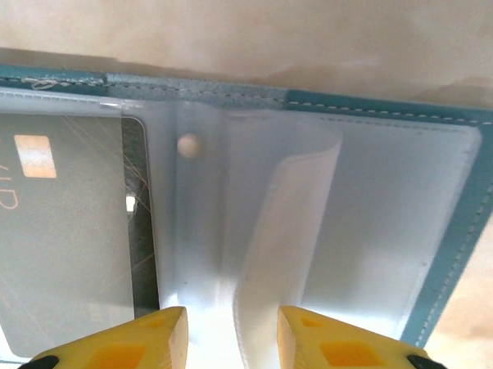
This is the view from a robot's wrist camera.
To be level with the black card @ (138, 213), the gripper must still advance 0.012 m.
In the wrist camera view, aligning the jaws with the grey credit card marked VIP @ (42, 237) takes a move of 0.056 m to the left and 0.021 m up.
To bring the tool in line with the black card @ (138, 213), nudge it left.
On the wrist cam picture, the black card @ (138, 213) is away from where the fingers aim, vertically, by 0.029 m up.
